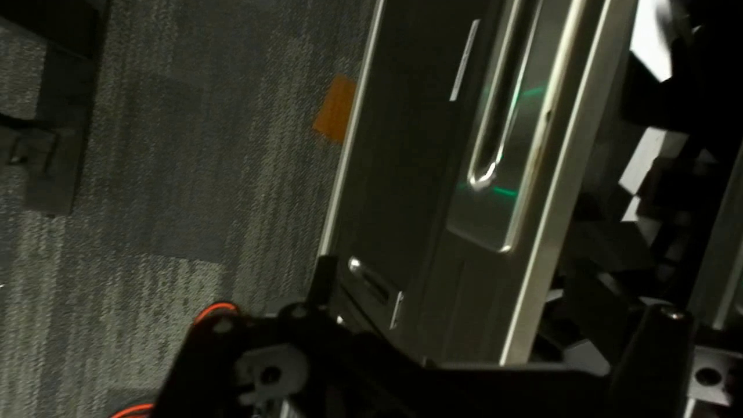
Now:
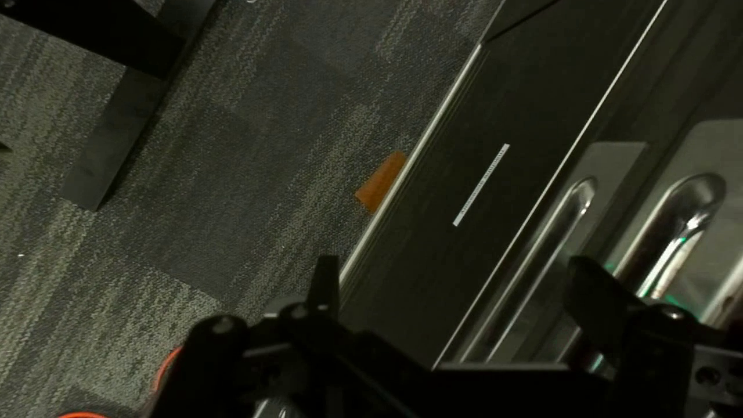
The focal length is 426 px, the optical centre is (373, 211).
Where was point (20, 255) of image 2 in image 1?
[0, 286]
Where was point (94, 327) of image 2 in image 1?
[108, 329]
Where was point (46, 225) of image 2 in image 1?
[15, 248]
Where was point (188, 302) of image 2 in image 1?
[191, 275]
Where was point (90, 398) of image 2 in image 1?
[130, 394]
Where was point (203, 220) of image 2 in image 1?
[177, 193]
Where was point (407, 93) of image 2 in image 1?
[331, 15]
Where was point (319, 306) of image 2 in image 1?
on the gripper
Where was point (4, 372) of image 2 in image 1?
[33, 402]
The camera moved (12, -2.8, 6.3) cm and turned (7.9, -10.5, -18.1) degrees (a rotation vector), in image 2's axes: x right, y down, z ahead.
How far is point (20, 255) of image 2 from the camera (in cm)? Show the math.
Match in image 1: (0, 286)
Lens distortion: small
Corrected for the turn = (0, 286) rotated by (-7.9, 10.5, 18.1) degrees = (103, 237)
Parallax in x = 103 - 20 = 83 px
Pixels from centre = 103 - 373 = -270 px
Depth = (focal length * move right - pixels from centre * move ahead) / parallax = (426 * 12 - (-270) * 6.3) / 83 = (5112 - (-1701)) / 83 = 6813 / 83 = 82.1 cm
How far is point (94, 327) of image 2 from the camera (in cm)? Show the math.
Match in image 1: (108, 329)
Lens distortion: small
Corrected for the turn = (108, 329) rotated by (-7.9, 10.5, 18.1) degrees = (169, 307)
Parallax in x = 169 - 94 = 75 px
Pixels from centre = 169 - 373 = -204 px
Depth = (focal length * move right - pixels from centre * move ahead) / parallax = (426 * 12 - (-204) * 6.3) / 75 = (5112 - (-1285.2)) / 75 = 6397.2 / 75 = 85.3 cm
